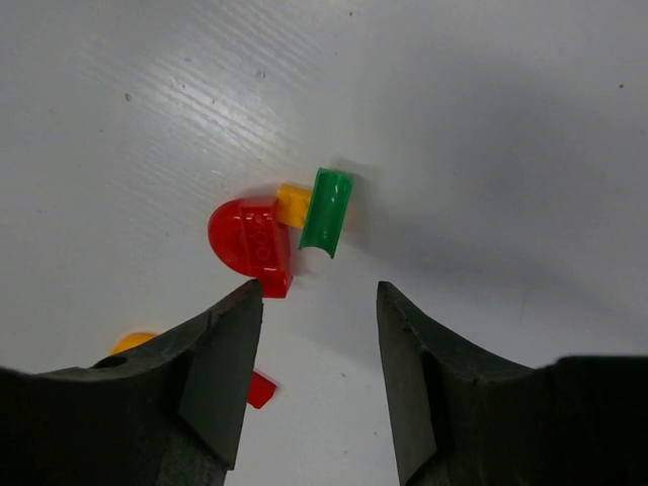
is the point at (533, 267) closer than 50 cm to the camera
yes
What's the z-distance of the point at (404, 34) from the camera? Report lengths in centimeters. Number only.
15.4
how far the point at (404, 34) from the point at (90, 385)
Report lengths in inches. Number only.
6.1
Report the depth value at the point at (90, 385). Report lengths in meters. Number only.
0.046
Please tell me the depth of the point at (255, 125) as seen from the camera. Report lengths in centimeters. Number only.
17.7
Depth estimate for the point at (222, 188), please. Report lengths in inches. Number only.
7.6
